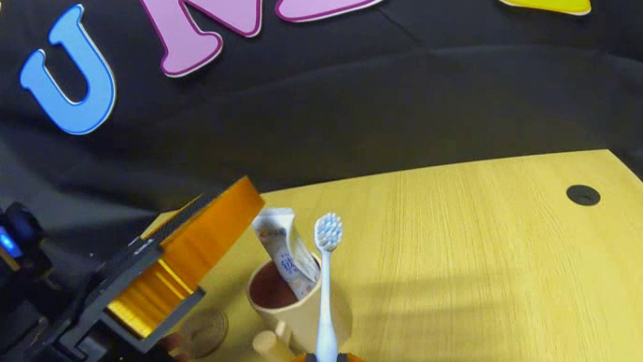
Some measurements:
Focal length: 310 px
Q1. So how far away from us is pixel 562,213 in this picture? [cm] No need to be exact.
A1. 28 centimeters

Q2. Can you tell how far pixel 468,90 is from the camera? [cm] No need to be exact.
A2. 40 centimeters

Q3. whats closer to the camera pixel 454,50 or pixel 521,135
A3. pixel 454,50

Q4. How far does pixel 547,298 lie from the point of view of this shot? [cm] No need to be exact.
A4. 20 centimeters

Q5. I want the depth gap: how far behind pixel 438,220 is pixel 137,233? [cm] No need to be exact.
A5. 44 centimeters

